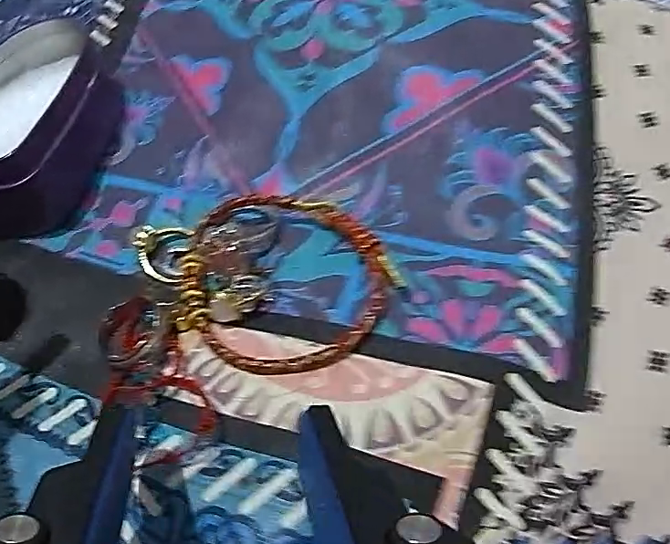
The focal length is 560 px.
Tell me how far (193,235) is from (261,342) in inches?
1.74

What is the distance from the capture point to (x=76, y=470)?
0.083 m

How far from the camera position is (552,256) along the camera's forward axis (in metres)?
0.161

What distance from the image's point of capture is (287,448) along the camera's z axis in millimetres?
128

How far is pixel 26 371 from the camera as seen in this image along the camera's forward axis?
142 mm

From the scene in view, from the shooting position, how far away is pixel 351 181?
0.180 m

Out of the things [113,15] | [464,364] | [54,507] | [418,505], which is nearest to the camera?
[54,507]

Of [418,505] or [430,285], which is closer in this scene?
[418,505]

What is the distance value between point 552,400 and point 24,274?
16.3cm

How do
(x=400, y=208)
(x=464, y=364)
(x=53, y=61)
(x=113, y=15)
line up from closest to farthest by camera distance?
(x=464, y=364) < (x=400, y=208) < (x=53, y=61) < (x=113, y=15)

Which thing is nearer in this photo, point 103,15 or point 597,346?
point 597,346

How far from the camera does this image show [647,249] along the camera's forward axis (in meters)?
0.157

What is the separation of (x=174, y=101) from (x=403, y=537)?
182 mm

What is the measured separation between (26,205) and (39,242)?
15 millimetres

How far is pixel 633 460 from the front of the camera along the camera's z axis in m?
0.117

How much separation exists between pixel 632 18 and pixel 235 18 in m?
0.168

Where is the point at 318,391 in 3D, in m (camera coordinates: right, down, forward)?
(-0.004, 0.029, 0.138)

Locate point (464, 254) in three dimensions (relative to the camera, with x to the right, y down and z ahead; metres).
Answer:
(0.039, -0.005, 0.165)

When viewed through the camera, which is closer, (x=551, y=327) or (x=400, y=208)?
(x=551, y=327)

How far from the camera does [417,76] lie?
191mm

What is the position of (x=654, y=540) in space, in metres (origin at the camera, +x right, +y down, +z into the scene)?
(0.073, 0.055, 0.098)

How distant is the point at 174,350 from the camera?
0.485 feet

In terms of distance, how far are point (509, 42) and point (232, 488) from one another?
0.177 m
